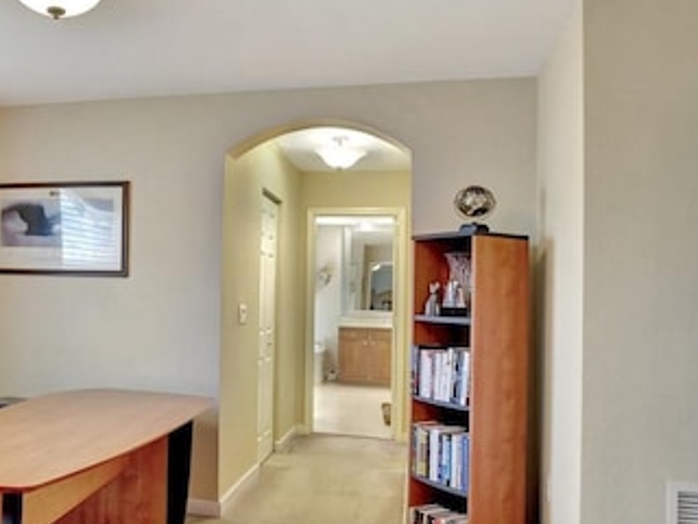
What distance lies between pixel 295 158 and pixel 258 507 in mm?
2831

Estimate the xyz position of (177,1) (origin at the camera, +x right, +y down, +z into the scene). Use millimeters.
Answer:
(-680, -1009, 2587)

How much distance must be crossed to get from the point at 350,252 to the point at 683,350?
7.40 m

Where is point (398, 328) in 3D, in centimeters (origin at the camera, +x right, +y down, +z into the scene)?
(39, 59, 579)

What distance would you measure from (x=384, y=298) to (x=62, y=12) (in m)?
7.82

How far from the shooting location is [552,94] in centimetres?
319

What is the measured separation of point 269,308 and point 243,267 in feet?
3.18

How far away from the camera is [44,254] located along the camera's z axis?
149 inches

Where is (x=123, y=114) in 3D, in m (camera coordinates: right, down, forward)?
(-1.34, -0.86, 3.80)

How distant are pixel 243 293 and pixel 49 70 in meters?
1.70

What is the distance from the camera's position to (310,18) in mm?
2804

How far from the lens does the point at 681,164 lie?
2.56 meters

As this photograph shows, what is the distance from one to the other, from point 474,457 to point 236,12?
2142 mm

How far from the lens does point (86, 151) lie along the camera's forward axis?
381 centimetres

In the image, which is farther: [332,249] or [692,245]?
[332,249]

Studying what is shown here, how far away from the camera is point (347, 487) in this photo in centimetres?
434

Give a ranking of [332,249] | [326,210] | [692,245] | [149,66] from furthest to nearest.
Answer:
[332,249]
[326,210]
[149,66]
[692,245]

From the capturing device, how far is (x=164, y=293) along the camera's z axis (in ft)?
12.2

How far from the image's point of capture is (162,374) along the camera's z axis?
3.66 metres

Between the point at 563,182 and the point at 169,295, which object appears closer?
the point at 563,182

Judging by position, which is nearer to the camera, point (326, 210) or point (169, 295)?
point (169, 295)

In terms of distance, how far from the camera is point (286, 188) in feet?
18.1

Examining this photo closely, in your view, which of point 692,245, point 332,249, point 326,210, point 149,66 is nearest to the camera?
point 692,245
